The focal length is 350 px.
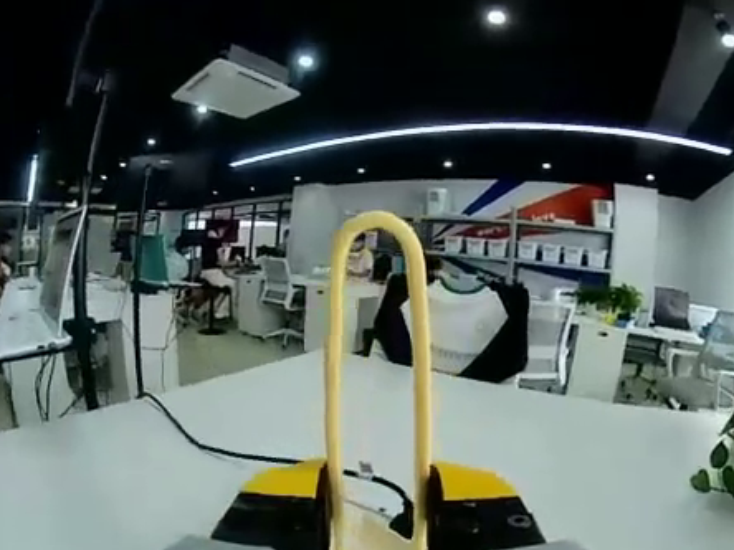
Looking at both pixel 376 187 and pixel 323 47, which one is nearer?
pixel 323 47

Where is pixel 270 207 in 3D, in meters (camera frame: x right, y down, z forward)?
(-1.581, -1.127, 5.496)

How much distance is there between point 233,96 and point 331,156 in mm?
2405

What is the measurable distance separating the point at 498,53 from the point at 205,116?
336.8 cm

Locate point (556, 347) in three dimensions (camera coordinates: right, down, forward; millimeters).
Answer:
(1209, 445, 1955)

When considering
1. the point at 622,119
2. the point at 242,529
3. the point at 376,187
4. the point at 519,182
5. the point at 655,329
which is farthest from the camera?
the point at 376,187

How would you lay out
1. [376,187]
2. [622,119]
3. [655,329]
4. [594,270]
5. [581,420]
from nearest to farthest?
[581,420] → [655,329] → [622,119] → [594,270] → [376,187]

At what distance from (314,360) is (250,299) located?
3.32 metres

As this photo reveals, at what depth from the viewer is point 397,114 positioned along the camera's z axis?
3.80m

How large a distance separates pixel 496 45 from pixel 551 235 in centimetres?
283.4

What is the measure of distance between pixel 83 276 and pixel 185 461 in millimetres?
503

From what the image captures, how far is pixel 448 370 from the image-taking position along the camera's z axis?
0.93 m

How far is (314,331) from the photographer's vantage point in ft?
11.05

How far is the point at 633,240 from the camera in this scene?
11.667 feet

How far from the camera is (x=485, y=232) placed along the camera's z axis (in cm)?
477.1

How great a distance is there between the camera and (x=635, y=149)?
3.12 m

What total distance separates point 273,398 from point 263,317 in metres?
3.49

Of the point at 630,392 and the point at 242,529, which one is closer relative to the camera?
the point at 242,529

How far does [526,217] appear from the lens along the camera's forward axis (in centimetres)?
449.8

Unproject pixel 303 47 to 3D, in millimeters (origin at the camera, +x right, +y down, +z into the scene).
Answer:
(-576, -2051, 2592)

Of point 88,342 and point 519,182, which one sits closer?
point 88,342

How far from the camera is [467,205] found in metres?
4.94

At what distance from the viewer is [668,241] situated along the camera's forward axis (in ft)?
10.94
